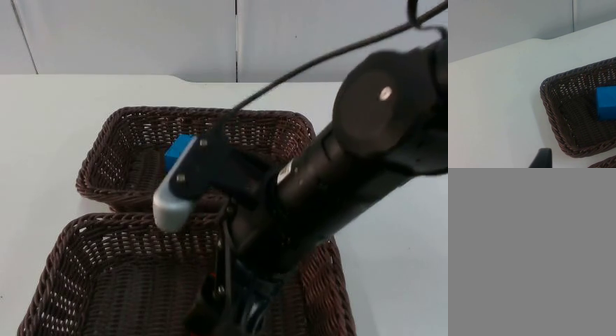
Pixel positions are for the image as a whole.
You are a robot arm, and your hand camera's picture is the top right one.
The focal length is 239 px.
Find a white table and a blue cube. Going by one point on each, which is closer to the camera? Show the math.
White table: at (483, 118), depth ≈ 54.7 cm
Blue cube: at (610, 102), depth ≈ 46.3 cm
Depths: 46.3 < 54.7
Answer: blue cube
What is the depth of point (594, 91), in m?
0.549
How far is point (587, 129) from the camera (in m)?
0.493
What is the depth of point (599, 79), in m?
0.539
